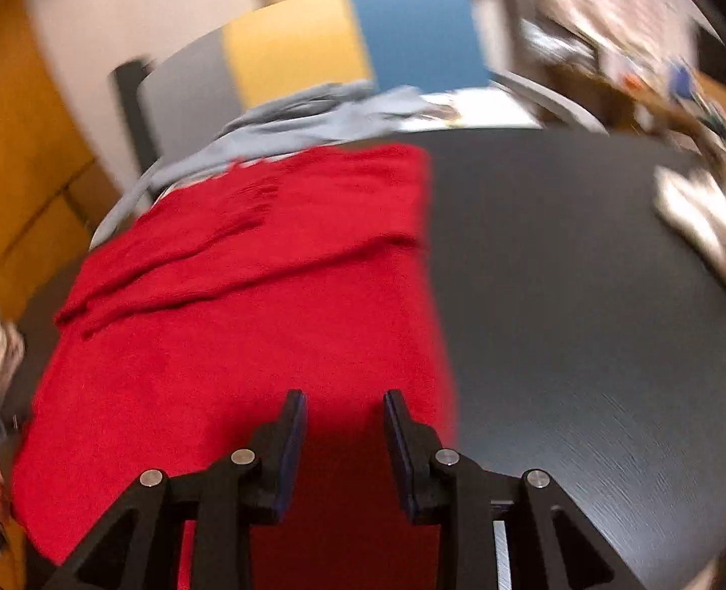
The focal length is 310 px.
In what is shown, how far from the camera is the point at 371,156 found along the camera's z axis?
302 mm

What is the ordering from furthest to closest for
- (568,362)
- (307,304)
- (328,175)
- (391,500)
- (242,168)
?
(242,168), (328,175), (307,304), (568,362), (391,500)

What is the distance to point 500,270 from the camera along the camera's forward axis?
0.695ft

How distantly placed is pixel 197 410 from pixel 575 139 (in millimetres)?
552

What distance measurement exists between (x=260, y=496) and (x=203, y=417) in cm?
12.2

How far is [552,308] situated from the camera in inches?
7.09

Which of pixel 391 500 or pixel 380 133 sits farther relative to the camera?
pixel 380 133

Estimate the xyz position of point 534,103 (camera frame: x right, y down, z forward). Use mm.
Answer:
(452, -502, 602)

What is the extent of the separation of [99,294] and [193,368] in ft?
0.689

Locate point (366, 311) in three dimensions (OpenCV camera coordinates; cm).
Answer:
(0.2, 1.0, 19.3)

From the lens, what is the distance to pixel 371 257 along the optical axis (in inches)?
8.73

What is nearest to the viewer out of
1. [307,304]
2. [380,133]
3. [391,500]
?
[391,500]

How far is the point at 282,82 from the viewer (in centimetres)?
73.2

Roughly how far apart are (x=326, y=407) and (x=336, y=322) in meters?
0.056

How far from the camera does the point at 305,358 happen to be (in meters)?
0.176

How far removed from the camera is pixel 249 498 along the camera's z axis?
2.38 inches

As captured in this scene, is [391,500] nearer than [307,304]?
Yes

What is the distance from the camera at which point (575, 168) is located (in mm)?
289

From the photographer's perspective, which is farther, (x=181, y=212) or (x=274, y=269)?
(x=181, y=212)

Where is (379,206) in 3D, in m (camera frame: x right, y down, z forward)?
(0.014, -0.073, 0.249)

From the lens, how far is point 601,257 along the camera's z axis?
19.8cm

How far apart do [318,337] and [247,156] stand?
672mm

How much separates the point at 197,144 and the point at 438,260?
3.193 ft
